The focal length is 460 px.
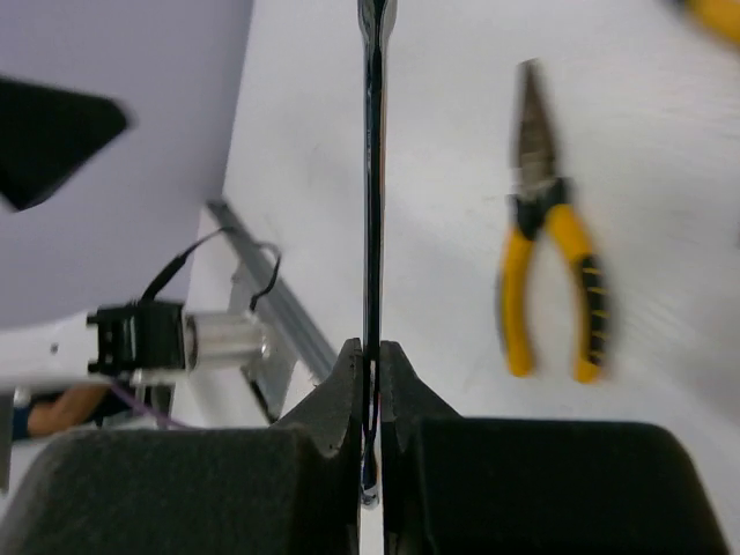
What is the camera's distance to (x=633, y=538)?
0.029 metres

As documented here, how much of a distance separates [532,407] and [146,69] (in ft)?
2.057

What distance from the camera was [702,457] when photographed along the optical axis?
17.8 cm

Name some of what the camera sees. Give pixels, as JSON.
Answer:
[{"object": "silver wrench", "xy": [371, 174]}]

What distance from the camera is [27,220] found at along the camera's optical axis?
61.5 cm

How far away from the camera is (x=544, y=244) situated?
0.770 feet

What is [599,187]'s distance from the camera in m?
0.212

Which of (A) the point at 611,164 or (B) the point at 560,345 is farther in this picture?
(B) the point at 560,345

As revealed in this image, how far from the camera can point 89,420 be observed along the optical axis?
1271mm

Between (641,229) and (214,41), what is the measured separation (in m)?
0.617

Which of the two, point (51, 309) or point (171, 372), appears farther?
point (51, 309)

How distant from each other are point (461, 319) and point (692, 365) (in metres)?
0.127

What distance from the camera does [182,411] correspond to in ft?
2.869

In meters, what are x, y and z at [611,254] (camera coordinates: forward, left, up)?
(0.207, -0.108, 0.012)

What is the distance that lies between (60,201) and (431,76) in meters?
0.571

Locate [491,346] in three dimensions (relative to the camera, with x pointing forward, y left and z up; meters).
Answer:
(0.265, -0.068, -0.038)

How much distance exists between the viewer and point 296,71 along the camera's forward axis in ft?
1.563

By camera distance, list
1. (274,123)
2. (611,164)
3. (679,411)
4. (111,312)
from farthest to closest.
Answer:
1. (274,123)
2. (111,312)
3. (611,164)
4. (679,411)
